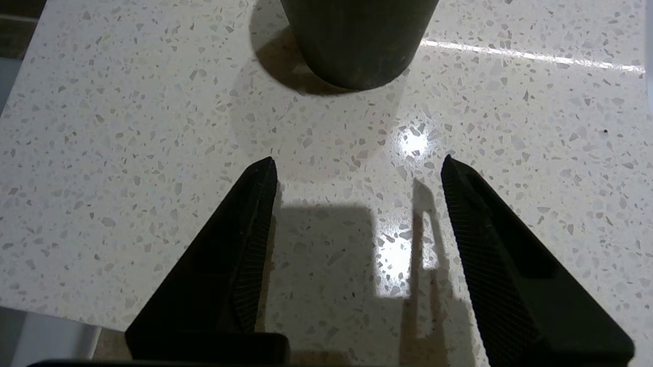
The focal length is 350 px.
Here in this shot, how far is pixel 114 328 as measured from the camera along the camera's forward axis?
156 millimetres

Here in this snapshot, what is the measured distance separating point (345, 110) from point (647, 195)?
0.466ft

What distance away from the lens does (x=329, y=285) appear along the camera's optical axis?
15.4cm

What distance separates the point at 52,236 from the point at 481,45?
22.9cm

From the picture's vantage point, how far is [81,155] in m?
0.177

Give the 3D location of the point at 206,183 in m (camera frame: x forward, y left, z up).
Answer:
(0.169, 0.057, 0.000)

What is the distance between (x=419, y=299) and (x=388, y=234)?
0.101 feet

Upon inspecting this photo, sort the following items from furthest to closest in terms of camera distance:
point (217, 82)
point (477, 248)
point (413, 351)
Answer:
point (217, 82) → point (413, 351) → point (477, 248)

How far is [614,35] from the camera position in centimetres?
17.3

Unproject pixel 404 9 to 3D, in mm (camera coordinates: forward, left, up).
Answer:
(121, -27, 60)

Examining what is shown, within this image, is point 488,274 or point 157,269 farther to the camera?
point 157,269

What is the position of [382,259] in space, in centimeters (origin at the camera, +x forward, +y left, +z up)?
(15.5, -2.5, -3.4)

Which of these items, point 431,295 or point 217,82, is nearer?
point 431,295

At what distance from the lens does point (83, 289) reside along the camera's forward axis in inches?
6.36

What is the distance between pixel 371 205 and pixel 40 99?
0.591ft

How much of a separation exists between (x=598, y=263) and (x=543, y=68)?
0.311 feet

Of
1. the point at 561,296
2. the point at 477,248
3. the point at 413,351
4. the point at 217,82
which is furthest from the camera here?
the point at 217,82

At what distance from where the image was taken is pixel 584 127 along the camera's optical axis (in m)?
0.163

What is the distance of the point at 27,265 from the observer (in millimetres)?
166

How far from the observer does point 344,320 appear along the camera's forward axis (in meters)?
0.150

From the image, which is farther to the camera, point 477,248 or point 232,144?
point 232,144

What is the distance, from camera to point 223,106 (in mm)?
177

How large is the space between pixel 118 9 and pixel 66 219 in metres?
0.116
